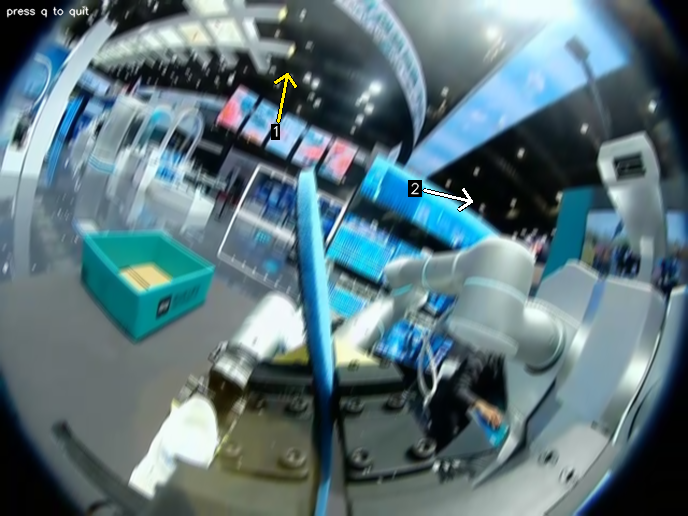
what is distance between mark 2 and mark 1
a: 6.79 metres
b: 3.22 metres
a
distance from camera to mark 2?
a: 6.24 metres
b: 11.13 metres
a
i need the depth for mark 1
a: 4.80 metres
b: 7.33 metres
a
